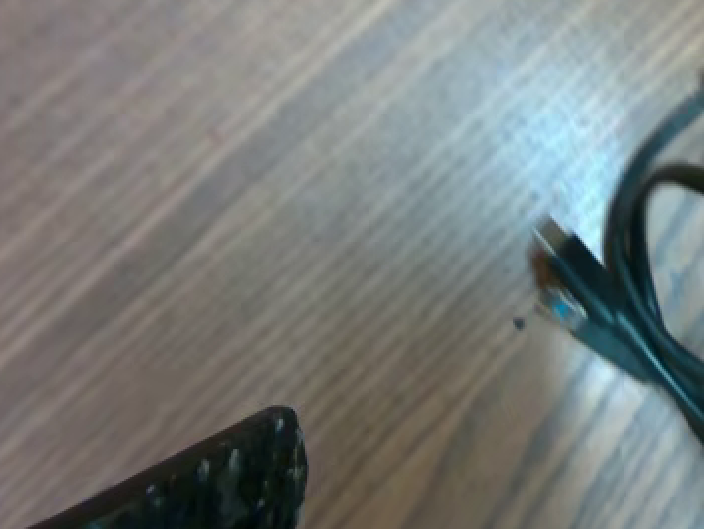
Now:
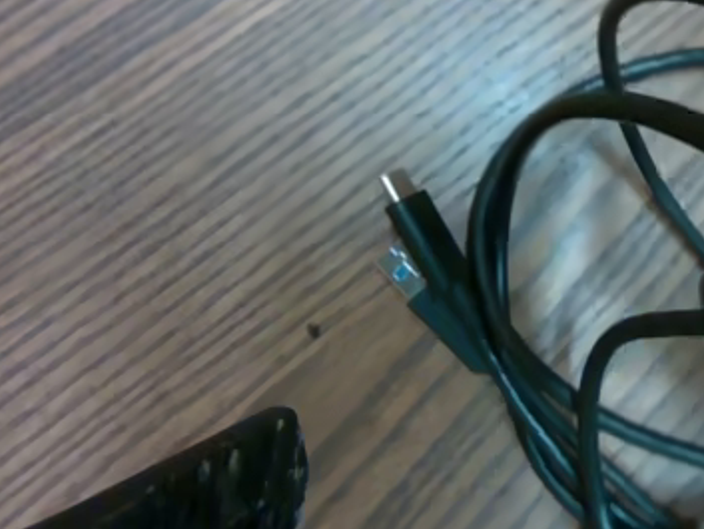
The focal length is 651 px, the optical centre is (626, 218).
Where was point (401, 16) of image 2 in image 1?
[555, 40]
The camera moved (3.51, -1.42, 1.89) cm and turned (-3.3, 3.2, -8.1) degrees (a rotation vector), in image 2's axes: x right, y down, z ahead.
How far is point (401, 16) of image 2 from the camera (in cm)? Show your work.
Match in image 1: (555, 40)
Lens distortion: small
Without the rotation = (555, 40) rotated by (3.3, -3.2, 8.1) degrees = (546, -13)
Disparity in x = 546 - 401 = 145 px
Pixels from centre = 546 - 626 = -80 px
Depth = (focal length · move right - pixels from centre · move ahead) / disparity = (651 · 3.51 - (-80) · 1.89) / 145 = (2285.01 - (-151.2)) / 145 = 2436.21 / 145 = 16.8 cm
